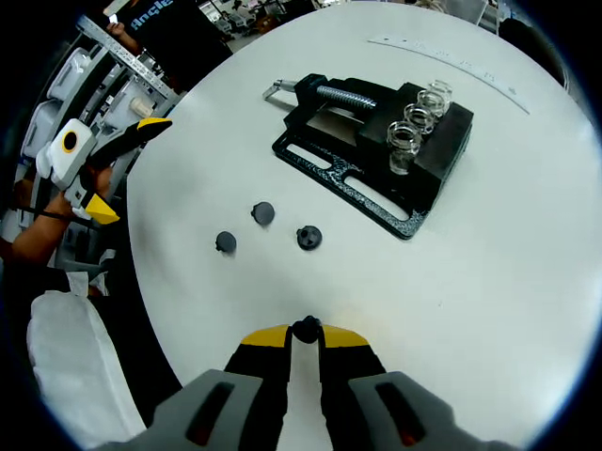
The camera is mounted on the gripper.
how far away is the stopper near (306, 327) from the camera in this shot
In inches, please. Leave out the unit.
4.7
What's the range from the camera to the point at (135, 222) (inches)? Leave out the unit.
11.2
Check the photo: how much farther is the point at (161, 112) than the point at (381, 326) (inches)? Leave out the unit.
21.4
Need depth of the point at (212, 254) from the camera. In inches, please. Leave out the unit.
7.2
Report the depth value at the point at (394, 282). In inches, please. Leave out the unit.
4.8
I'm wondering how far the stopper near (306, 327) is from the point at (394, 282). In inches, please. Leave out the unit.
2.6
Length of the straight line joining the point at (381, 326) and the point at (364, 222) (inches)? Leave out the unit.
3.0
